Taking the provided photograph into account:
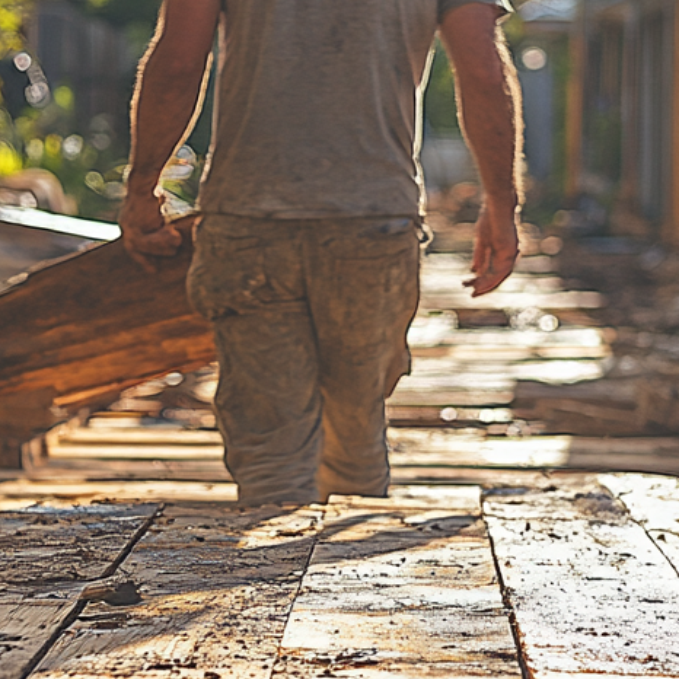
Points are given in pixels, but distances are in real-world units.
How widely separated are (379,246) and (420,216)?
0.66 feet

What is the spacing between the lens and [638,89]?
2544cm

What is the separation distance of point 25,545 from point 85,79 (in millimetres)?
23070

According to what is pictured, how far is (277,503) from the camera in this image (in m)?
3.61

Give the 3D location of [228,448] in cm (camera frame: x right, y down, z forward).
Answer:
(-27, 26, 399)

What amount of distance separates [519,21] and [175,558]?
3012 cm

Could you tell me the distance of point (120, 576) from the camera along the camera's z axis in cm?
267

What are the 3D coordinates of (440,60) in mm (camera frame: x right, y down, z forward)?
(2795, -7706, 46558)

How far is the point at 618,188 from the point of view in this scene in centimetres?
2474

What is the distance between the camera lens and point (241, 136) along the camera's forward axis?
12.9ft

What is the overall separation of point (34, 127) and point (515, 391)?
11951 millimetres

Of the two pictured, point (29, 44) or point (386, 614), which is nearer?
point (386, 614)

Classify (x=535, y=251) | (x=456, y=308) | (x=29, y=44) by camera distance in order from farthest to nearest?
1. (x=29, y=44)
2. (x=535, y=251)
3. (x=456, y=308)

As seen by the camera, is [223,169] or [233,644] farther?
[223,169]

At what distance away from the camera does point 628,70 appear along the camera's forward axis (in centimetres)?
2688

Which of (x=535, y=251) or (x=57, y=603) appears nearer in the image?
(x=57, y=603)

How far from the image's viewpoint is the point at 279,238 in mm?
3917

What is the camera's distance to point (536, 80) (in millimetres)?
38773

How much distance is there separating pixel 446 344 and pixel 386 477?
208 inches

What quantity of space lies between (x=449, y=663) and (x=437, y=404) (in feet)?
16.3

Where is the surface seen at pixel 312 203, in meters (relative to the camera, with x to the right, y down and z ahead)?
(-0.06, -0.31, 3.88)

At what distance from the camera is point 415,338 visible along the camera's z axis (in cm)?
973

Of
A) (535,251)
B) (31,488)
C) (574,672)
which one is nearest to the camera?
(574,672)
